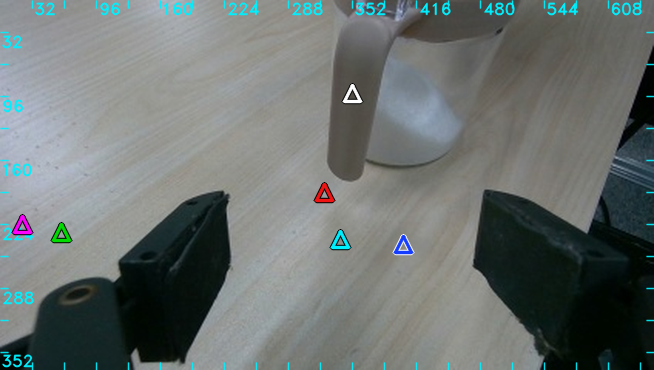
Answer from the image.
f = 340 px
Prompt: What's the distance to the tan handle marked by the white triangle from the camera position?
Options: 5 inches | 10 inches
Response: 5 inches

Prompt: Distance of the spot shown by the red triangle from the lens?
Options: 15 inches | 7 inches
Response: 7 inches

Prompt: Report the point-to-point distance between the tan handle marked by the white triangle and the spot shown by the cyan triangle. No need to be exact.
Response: 3 inches

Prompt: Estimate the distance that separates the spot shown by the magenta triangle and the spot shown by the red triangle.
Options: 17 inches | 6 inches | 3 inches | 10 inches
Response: 6 inches

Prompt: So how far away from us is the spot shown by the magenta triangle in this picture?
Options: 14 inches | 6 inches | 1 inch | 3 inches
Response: 6 inches

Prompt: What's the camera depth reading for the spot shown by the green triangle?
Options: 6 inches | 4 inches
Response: 6 inches

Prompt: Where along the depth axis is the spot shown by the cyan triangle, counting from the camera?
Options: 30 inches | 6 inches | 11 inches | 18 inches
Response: 6 inches

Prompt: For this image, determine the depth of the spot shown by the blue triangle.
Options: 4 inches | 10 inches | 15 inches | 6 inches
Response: 6 inches

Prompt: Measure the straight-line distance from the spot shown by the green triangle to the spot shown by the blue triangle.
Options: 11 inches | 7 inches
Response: 7 inches

